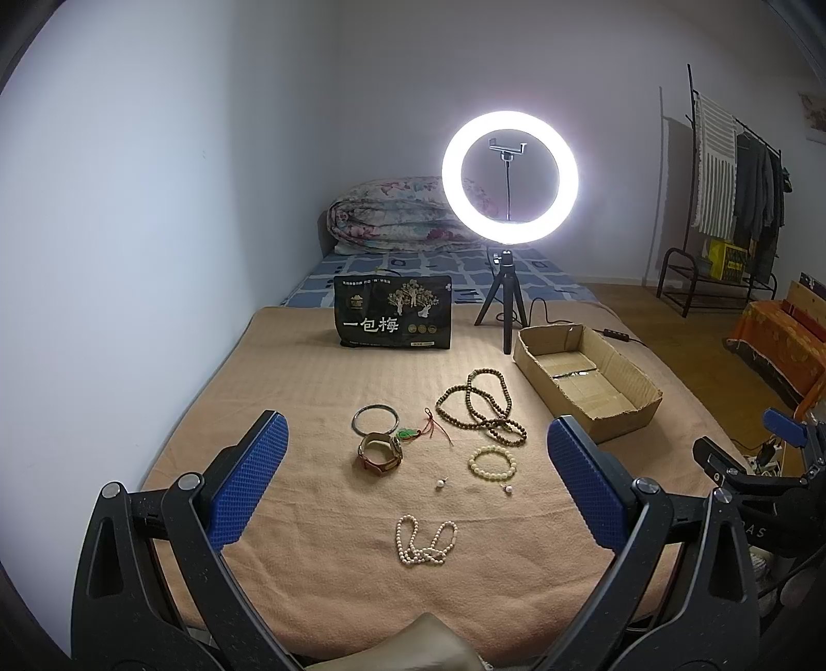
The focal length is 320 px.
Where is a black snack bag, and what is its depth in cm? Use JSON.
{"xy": [380, 310], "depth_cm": 62.9}
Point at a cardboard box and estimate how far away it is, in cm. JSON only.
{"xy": [572, 366], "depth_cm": 56.0}
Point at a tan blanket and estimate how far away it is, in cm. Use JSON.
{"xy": [316, 562], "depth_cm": 25.9}
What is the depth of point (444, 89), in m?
1.391
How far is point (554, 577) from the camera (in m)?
0.231
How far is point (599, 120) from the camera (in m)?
1.424
